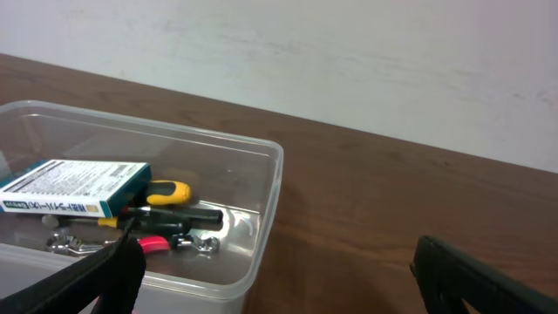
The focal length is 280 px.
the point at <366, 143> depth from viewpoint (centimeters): 56.1
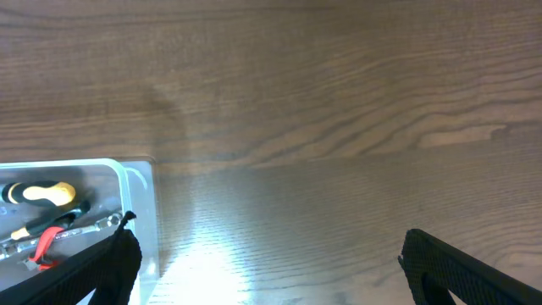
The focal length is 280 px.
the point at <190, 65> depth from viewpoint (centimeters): 34.4
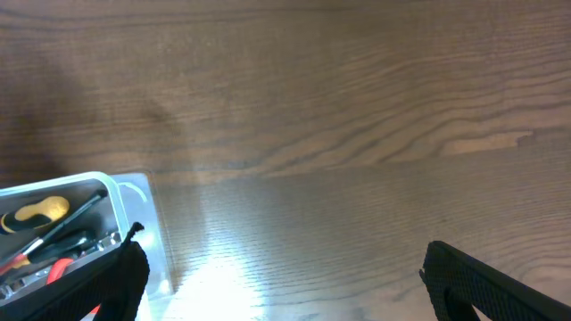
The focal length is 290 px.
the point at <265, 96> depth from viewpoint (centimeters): 34.9
